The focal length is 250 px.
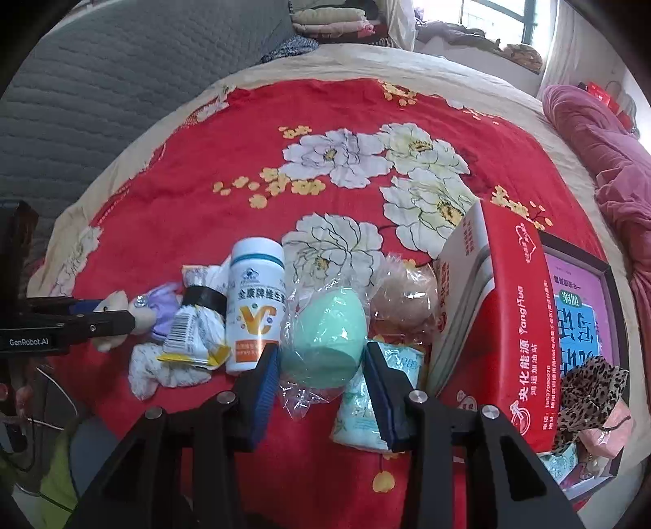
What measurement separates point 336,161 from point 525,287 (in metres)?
0.282

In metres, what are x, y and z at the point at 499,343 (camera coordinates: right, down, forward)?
(0.095, 0.031, 0.107)

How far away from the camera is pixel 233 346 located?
16.1 centimetres

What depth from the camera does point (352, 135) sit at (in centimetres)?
34.9

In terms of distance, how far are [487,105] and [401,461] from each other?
0.899 m

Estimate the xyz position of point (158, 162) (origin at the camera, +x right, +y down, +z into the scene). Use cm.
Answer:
(-32.4, -24.2, 37.1)

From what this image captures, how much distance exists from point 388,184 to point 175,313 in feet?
0.887

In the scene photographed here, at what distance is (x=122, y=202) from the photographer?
12.45 inches

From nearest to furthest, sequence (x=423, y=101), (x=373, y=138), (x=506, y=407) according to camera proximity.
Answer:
(x=506, y=407)
(x=373, y=138)
(x=423, y=101)

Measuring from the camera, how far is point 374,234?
0.788 feet

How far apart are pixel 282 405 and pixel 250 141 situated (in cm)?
39.1

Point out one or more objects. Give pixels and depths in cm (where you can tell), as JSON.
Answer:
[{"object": "leopard-print pouch", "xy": [590, 391]}, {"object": "light-blue tissue pack", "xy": [366, 411]}, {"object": "red box", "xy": [505, 326], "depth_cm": 11.0}, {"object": "white vitamin bottle", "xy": [254, 301], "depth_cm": 17.5}, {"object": "beige wrapped sponge", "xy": [403, 301], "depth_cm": 16.8}]

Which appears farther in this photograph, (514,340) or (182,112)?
(182,112)

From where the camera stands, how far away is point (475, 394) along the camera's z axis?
0.347ft

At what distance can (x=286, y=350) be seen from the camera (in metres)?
0.119

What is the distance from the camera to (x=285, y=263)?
23.2 cm

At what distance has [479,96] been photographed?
0.546 m

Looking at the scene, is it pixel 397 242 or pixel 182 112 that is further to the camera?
pixel 182 112
